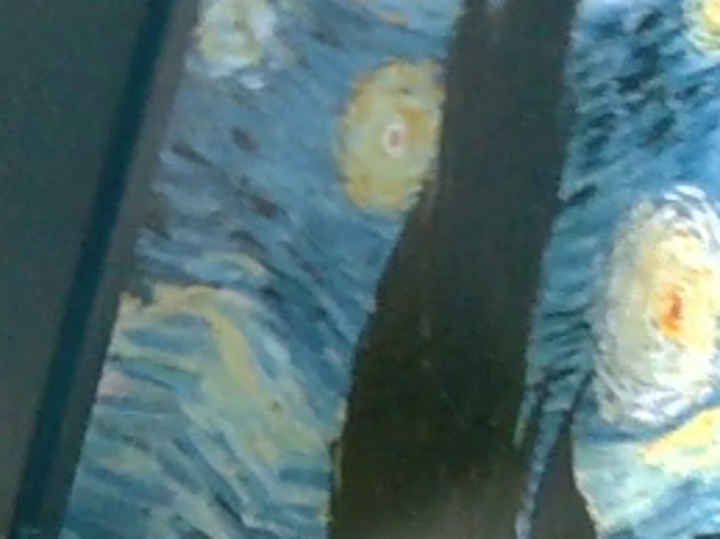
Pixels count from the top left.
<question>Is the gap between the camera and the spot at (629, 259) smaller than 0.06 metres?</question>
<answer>No.</answer>
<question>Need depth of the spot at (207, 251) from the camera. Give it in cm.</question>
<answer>7.7 centimetres.</answer>
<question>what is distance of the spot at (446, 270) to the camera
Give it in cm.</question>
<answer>8.9 centimetres.</answer>
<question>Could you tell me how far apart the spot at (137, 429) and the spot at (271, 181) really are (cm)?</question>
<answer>2.0 centimetres.</answer>
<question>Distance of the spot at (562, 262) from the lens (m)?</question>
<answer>0.096 metres.</answer>
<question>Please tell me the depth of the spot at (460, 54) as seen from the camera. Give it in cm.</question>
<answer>8.5 centimetres.</answer>
